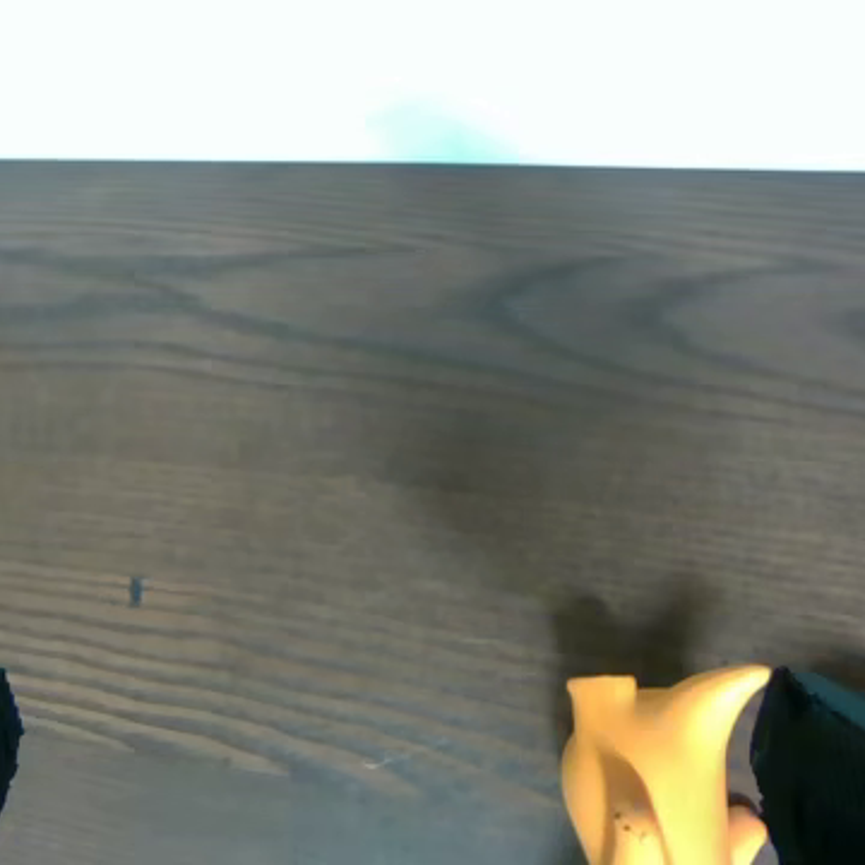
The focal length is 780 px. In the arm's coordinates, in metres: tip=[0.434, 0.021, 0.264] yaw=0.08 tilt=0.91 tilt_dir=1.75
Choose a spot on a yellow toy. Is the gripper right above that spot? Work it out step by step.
Yellow toy: at (645, 755)
Spot straight below the gripper: (440, 781)
Offset right in the picture ≈ 0.075 m
Offset up in the picture ≈ 0.007 m
Picture right, in the arm's axes = (cos(yaw), sin(yaw)) = (cos(0.08), sin(0.08)) = (0.997, 0.080)
Picture up, in the arm's axes = (-sin(yaw), cos(yaw)) = (-0.080, 0.997)
Move = offset right × picture right + offset up × picture up = 0.075 × (0.997, 0.080) + 0.007 × (-0.080, 0.997) = (0.074, 0.013) m
Target = tip + move = (0.434, 0.021) + (0.074, 0.013) = (0.508, 0.034) m
Distance to move = √(0.074² + 0.013²) = 0.075 m
Lined up (within 0.02 m)? 0.075 ≥ 0.02, so no
